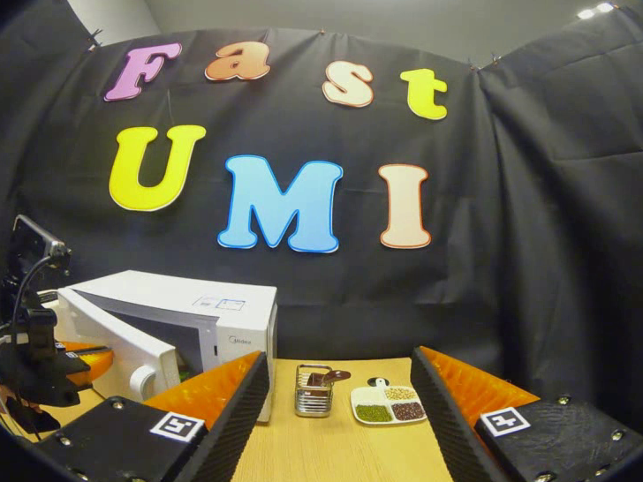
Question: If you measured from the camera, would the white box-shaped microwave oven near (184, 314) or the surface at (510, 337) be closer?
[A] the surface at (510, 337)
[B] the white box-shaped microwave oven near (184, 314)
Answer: [B]

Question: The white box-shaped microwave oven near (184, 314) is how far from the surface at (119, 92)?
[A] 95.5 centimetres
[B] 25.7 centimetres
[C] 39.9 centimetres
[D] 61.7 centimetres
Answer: [A]

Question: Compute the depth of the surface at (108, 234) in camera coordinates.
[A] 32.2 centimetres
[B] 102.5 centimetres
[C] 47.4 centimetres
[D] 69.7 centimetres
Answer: [D]

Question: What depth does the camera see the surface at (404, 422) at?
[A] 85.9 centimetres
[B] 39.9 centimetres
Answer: [B]

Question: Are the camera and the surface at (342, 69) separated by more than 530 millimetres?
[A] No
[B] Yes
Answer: [B]

